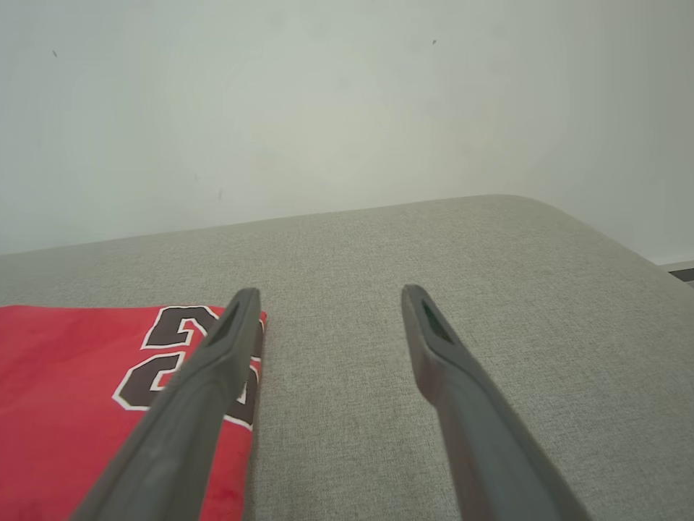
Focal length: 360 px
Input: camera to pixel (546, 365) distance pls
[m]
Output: 0.224 m.
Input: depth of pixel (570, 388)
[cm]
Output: 20.9 cm.
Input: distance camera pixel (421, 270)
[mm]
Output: 325 mm.
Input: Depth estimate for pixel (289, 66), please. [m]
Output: 0.552 m.
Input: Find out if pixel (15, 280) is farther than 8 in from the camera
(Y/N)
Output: Y.
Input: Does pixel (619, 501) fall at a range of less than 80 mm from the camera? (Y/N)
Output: N.
